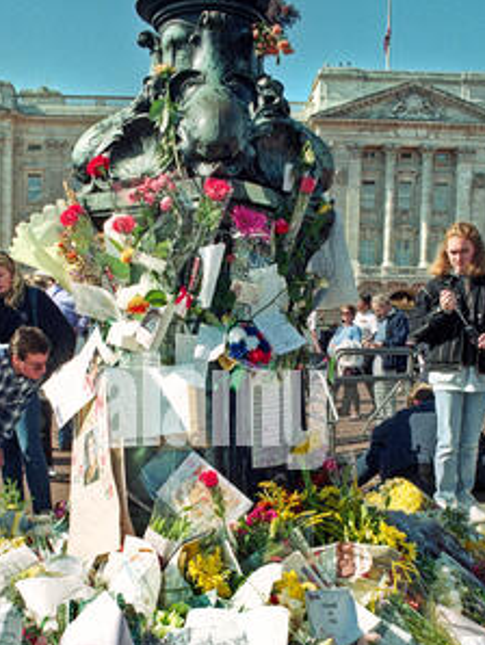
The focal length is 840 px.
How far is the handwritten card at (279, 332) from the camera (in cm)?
341.6
